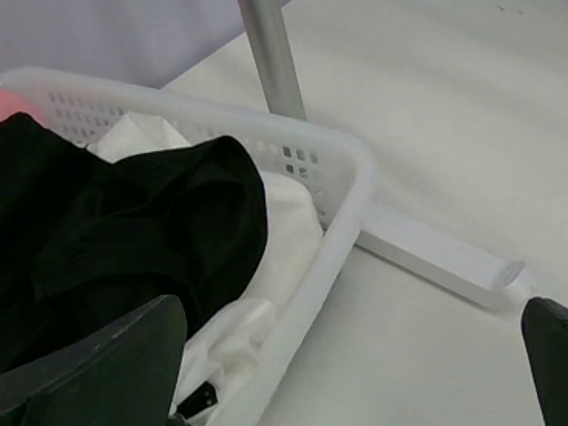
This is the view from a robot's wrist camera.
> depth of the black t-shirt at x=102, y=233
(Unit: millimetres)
285
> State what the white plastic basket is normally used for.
It is normally used for holding or carrying items such as laundry.
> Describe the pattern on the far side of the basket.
Rows of small rectangular holes
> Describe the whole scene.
A white plastic basket holding black and white fabric, with a bit of pink at the far left, sits on a pale surface. Behind it are a grey upright pole and a white bar lying along the surface. Dark gripper fingers show at the lower left and right edges.
